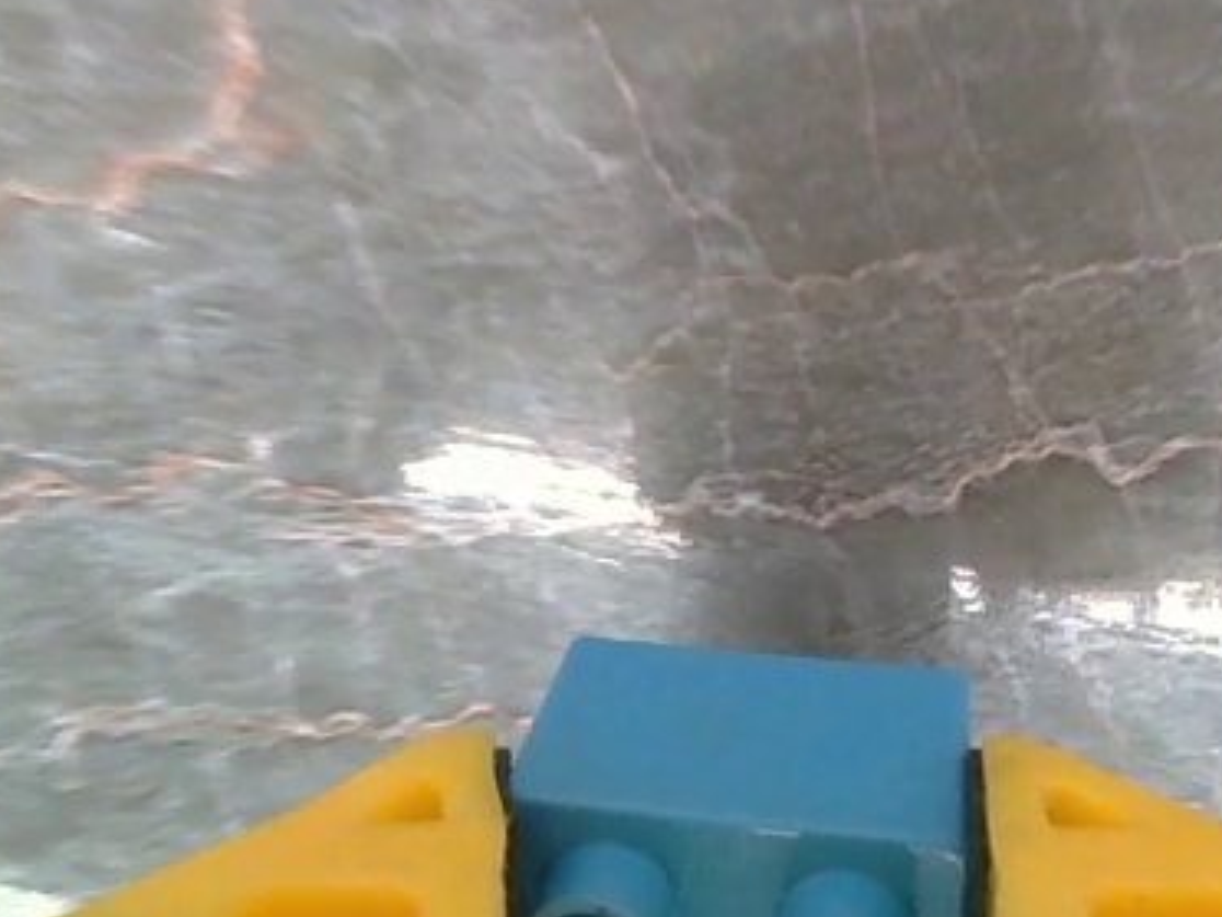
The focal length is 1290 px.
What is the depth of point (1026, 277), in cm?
12.1
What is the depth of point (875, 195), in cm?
12.1
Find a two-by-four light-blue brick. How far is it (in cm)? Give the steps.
Pixel: (740, 829)
Endpoints: (514, 884), (964, 884)
Apparent size = 964 − 514 = 450 px
True size ≈ 2.6 cm
Distance = focal length × true size / apparent size = 1290 × 2.6 / 450 = 7.5 cm
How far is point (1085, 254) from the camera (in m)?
0.12
